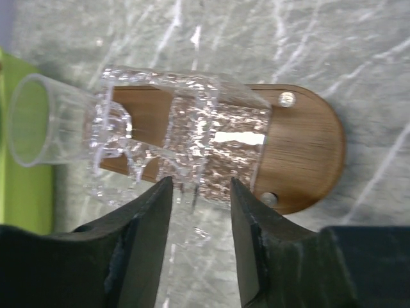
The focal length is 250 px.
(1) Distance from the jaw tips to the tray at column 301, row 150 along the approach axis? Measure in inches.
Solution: 1.5 inches.
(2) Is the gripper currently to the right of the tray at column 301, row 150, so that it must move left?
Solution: No.
